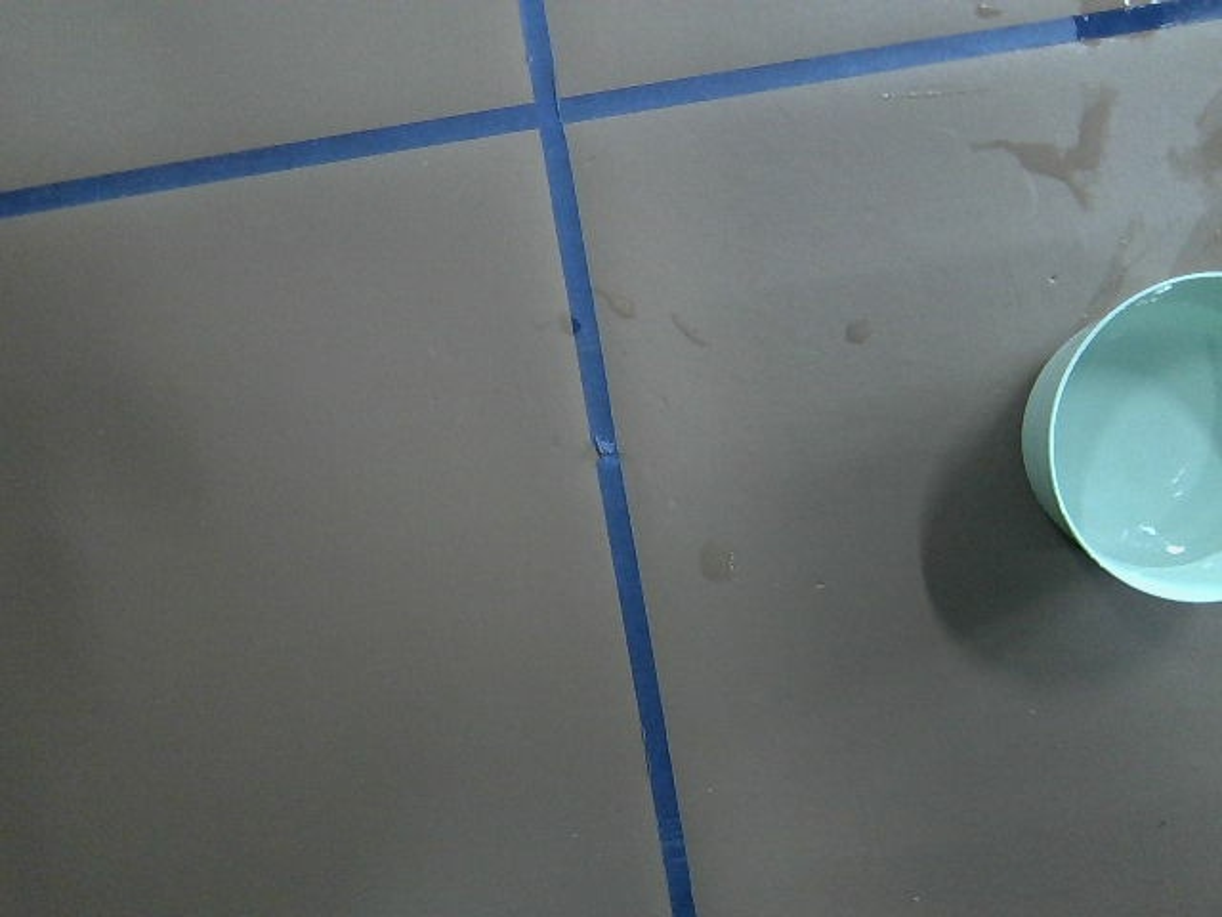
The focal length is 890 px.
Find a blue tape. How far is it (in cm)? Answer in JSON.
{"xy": [516, 119], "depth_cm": 34.2}
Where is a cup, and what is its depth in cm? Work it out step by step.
Pixel: (1121, 419)
Edge pixels: (1121, 304), (1121, 579)
Apparent size = 579 - 304 = 275 px
Actual size ≈ 10.8 cm
Depth = focal length * actual size / apparent size = 890 * 10.8 / 275 = 35.0 cm
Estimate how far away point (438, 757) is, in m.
0.357
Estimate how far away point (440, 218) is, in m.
0.343
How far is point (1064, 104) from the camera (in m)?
0.348
